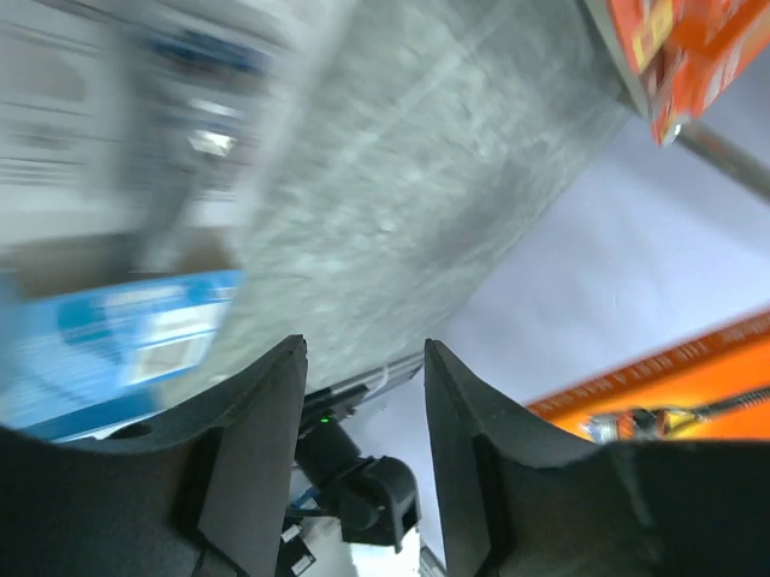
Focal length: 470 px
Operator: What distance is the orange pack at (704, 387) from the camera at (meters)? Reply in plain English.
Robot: The camera is separated from the orange pack at (704, 387) by 0.27 m.
